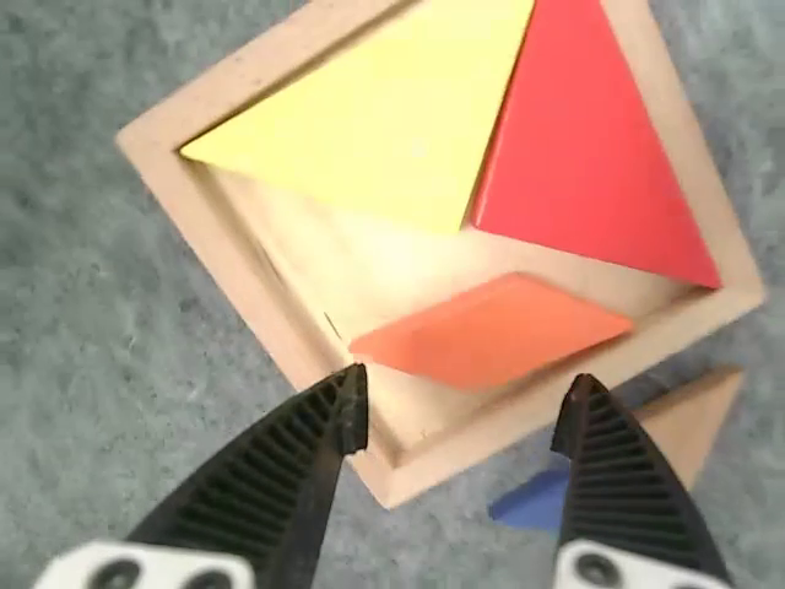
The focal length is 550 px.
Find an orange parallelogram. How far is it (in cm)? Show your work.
Position in the image: (491, 329)
Opposite edges: (470, 288), (509, 381)
Apparent size = √((509 − 470)² + (381 − 288)²) = 101 px
Physical size ≈ 2.8 cm
Depth = focal length × physical size / apparent size = 550 × 2.8 / 101 = 15.2 cm
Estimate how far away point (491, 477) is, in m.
0.170
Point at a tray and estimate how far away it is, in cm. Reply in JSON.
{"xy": [153, 145], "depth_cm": 12.9}
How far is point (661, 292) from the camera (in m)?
0.153
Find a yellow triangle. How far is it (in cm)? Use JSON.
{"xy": [380, 118], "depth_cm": 13.1}
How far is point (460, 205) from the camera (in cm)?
13.7
